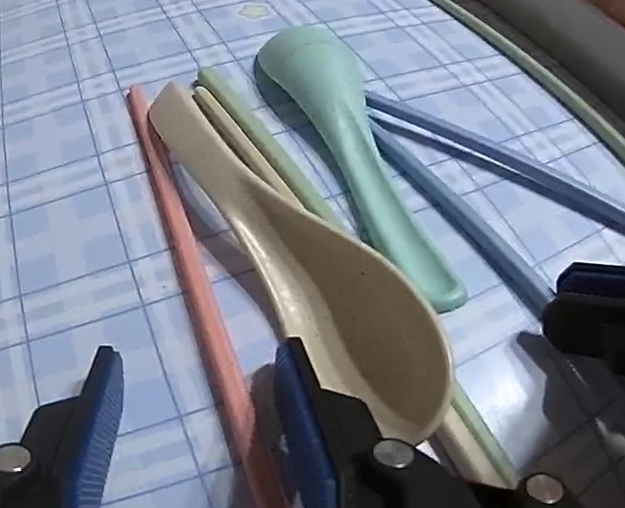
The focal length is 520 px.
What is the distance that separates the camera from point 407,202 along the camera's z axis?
169mm

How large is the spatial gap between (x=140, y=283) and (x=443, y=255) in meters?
0.09

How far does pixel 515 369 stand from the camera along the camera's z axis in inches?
5.41

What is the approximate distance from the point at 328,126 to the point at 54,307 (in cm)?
10.7

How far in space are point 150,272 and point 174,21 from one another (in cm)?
14.5

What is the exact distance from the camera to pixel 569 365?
140 millimetres

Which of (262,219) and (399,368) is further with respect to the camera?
(262,219)

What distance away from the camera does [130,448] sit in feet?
0.38

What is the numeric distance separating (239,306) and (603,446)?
115 millimetres

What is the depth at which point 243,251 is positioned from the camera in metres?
0.15

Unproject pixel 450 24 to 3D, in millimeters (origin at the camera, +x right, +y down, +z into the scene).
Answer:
(77, -116, 245)

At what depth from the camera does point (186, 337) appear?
0.13 m

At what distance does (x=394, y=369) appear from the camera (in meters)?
0.12

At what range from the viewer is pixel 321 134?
0.18 m

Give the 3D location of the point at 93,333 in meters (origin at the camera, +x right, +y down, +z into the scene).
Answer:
(-0.059, 0.022, 0.131)

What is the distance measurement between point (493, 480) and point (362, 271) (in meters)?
0.06

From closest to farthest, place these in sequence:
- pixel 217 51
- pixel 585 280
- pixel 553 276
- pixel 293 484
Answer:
pixel 293 484 < pixel 585 280 < pixel 553 276 < pixel 217 51

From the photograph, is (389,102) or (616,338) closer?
(616,338)

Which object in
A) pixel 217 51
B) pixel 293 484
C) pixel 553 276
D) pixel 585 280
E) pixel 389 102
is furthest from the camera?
pixel 217 51

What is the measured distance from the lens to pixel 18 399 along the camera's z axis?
0.382ft

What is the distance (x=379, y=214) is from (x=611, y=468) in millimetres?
106

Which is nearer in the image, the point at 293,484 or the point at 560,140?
the point at 293,484

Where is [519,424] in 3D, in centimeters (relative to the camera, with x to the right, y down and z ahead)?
(5.8, 4.5, 12.8)
